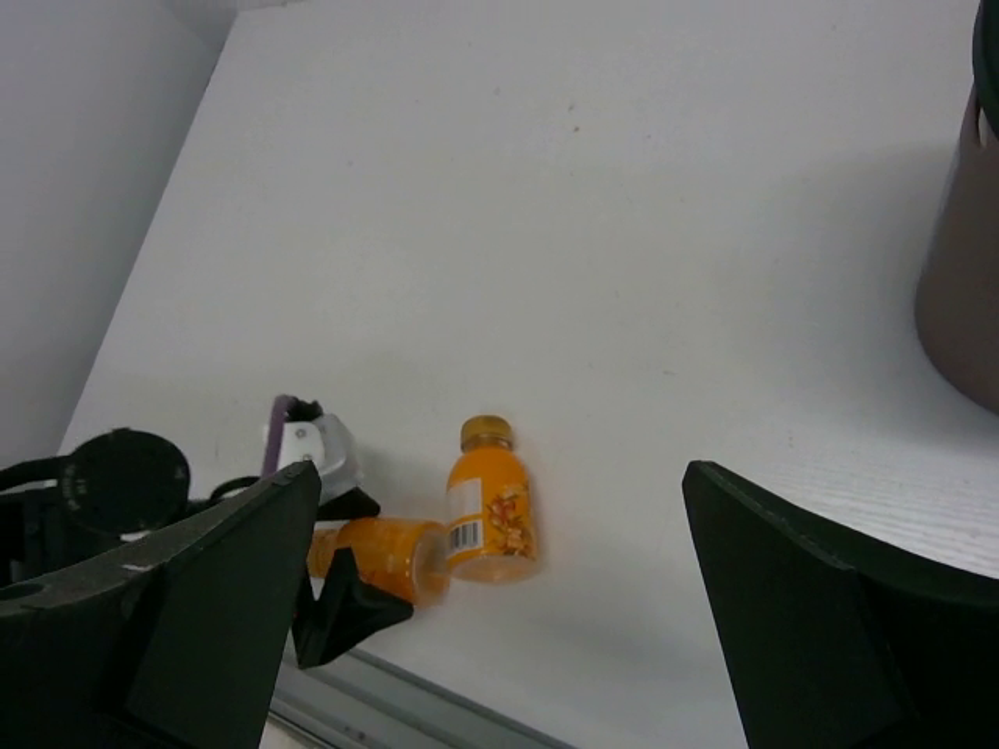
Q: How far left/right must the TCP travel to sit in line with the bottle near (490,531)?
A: 8 mm left
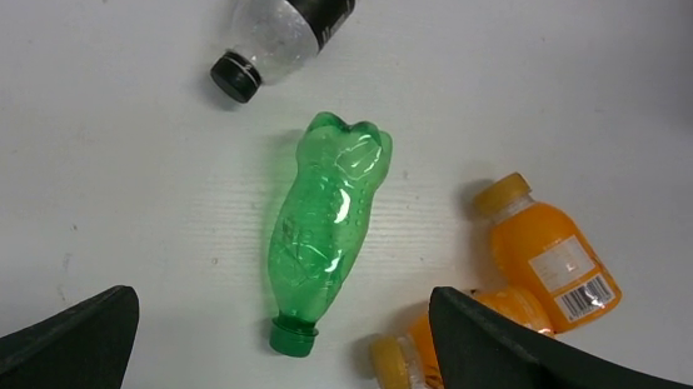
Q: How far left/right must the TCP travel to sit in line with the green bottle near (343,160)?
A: 31 mm right
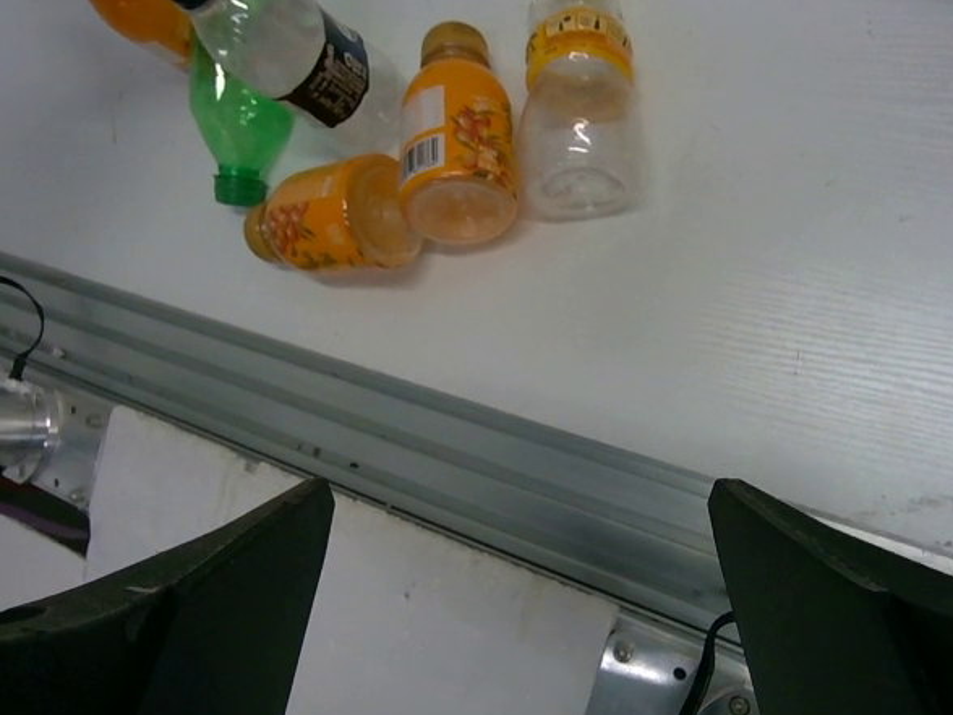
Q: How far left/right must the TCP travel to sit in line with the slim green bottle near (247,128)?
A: 177 mm left
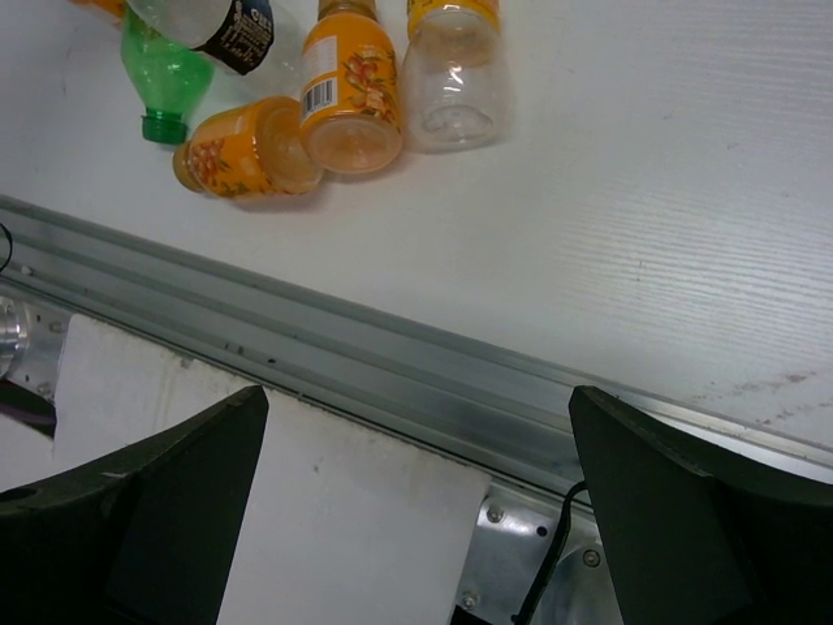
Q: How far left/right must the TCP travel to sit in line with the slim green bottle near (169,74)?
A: 188 mm left
